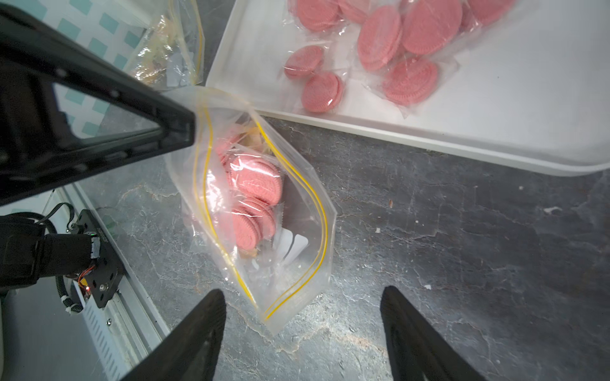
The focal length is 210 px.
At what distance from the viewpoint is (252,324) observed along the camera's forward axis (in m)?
0.227

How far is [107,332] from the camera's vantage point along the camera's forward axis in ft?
1.079

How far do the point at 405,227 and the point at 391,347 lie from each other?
0.112 metres

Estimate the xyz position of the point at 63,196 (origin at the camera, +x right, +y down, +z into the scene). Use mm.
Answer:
(-559, 27, 505)

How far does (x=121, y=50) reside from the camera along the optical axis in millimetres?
545

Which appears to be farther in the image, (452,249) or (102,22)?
(102,22)

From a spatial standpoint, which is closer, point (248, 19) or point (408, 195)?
point (408, 195)

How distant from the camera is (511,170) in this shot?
0.158m

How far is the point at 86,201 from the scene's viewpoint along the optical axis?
17.79 inches

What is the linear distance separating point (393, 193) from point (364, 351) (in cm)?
12.6

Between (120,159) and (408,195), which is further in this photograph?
(408,195)

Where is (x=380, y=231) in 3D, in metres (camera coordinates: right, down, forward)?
(0.072, 0.039, 0.189)

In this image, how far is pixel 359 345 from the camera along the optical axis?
179 mm

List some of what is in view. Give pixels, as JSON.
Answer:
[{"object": "clear ziploc bag", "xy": [297, 263]}]

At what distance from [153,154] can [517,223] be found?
0.237 meters

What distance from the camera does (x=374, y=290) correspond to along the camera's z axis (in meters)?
0.182

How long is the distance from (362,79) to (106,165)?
22.0 centimetres

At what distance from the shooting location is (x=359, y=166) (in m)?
0.210
